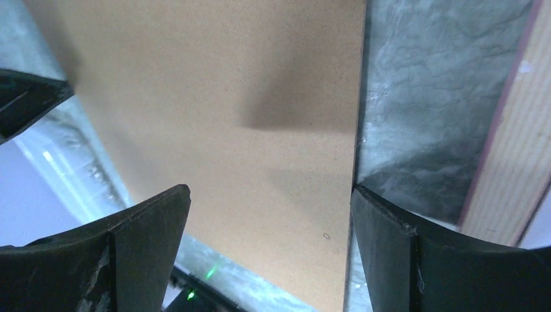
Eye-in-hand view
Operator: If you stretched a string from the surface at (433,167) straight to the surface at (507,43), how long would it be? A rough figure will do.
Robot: 52 millimetres
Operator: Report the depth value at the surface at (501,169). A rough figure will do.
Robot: 104 millimetres
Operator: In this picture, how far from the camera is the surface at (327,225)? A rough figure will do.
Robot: 179 millimetres
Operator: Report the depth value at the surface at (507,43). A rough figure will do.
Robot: 84 millimetres
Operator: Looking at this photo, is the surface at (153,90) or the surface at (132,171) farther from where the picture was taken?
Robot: the surface at (132,171)
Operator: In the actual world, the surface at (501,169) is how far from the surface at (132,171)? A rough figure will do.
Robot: 346 millimetres
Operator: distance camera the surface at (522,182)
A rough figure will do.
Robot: 103 millimetres
